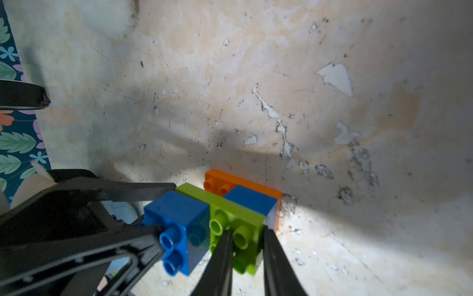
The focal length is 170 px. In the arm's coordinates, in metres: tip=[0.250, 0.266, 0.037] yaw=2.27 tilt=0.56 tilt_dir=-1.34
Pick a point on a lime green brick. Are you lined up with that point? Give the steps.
Lime green brick: pixel (230, 216)
Where the gripper would land: (244, 239)
Gap right in the picture ≈ -0.004 m
Gap up in the picture ≈ 0.017 m
Picture right, in the arm's axes = (cos(yaw), sin(yaw)) = (cos(2.27), sin(2.27)) = (-0.644, 0.765)
Picture up, in the arm's axes = (-sin(yaw), cos(yaw)) = (-0.765, -0.644)
Move = gap right × picture right + gap up × picture up = -0.004 × (-0.644, 0.765) + 0.017 × (-0.765, -0.644) = (-0.010, -0.014) m
New position = tip + move = (0.250, 0.266) + (-0.010, -0.014) = (0.240, 0.252) m
Length of the move = √((-0.010)² + (-0.014)²) = 0.017 m
Lined up (within 0.02 m)? 0.017 < 0.02, so yes
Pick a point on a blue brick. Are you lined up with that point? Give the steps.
Blue brick: pixel (260, 202)
Where the gripper would land: (244, 239)
Gap right in the picture ≈ 0.005 m
Gap up in the picture ≈ 0.018 m
Picture right, in the arm's axes = (cos(yaw), sin(yaw)) = (cos(2.27), sin(2.27)) = (-0.644, 0.765)
Picture up, in the arm's axes = (-sin(yaw), cos(yaw)) = (-0.765, -0.644)
Move = gap right × picture right + gap up × picture up = 0.005 × (-0.644, 0.765) + 0.018 × (-0.765, -0.644) = (-0.017, -0.008) m
New position = tip + move = (0.250, 0.266) + (-0.017, -0.008) = (0.233, 0.258) m
Length of the move = √((-0.017)² + (-0.008)²) = 0.019 m
Lined up (within 0.02 m)? 0.019 < 0.02, so yes
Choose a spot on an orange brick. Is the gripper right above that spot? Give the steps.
Orange brick: pixel (220, 182)
Where the gripper would land: (244, 239)
Gap right in the picture ≈ -0.031 m
Gap up in the picture ≈ 0.018 m
Picture right, in the arm's axes = (cos(yaw), sin(yaw)) = (cos(2.27), sin(2.27)) = (-0.644, 0.765)
Picture up, in the arm's axes = (-sin(yaw), cos(yaw)) = (-0.765, -0.644)
Move = gap right × picture right + gap up × picture up = -0.031 × (-0.644, 0.765) + 0.018 × (-0.765, -0.644) = (0.006, -0.035) m
New position = tip + move = (0.250, 0.266) + (0.006, -0.035) = (0.256, 0.231) m
Length of the move = √(0.006² + (-0.035)²) = 0.036 m
Lined up (within 0.02 m)? 0.036 ≥ 0.02, so no
